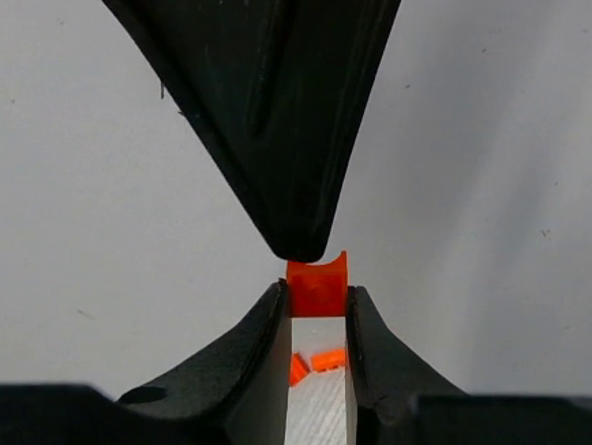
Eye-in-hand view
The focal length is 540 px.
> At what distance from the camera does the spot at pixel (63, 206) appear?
about 43.7 centimetres
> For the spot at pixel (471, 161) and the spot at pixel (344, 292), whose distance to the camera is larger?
the spot at pixel (471, 161)
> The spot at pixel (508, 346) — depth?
about 31.3 centimetres
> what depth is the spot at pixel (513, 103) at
about 35.1 centimetres
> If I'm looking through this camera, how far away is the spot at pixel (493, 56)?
about 36.4 centimetres
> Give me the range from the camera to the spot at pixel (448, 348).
about 32.3 centimetres
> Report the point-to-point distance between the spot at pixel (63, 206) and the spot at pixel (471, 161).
about 31.4 centimetres
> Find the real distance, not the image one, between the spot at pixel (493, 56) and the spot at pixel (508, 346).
about 19.8 centimetres
